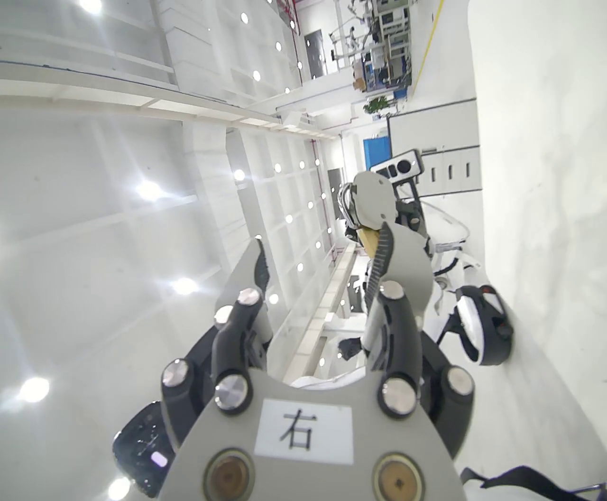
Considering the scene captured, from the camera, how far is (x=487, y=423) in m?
2.188

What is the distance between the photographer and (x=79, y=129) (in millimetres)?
2811

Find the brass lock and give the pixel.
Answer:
[365,235]

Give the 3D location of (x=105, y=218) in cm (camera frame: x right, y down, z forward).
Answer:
(-286.3, -30.6, 302.1)

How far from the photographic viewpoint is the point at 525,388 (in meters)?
1.505

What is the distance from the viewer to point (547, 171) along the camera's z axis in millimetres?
286

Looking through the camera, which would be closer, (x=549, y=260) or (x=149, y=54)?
(x=549, y=260)

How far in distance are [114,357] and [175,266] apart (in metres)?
1.538

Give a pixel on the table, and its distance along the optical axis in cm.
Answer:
[545,237], 31.2 cm

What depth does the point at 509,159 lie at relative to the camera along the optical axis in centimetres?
38.2

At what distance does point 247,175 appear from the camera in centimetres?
515.2

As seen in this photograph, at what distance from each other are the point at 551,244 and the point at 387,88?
5.836m

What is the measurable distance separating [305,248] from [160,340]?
13.403 ft

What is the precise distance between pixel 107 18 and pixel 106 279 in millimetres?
3802

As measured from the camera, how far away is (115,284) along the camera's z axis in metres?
3.089

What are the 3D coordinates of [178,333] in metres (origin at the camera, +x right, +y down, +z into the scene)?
(-2.216, 1.593, 3.734)

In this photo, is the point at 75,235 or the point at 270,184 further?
the point at 270,184

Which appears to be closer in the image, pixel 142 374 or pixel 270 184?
pixel 142 374

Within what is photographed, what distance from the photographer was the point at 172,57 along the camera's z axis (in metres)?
3.804
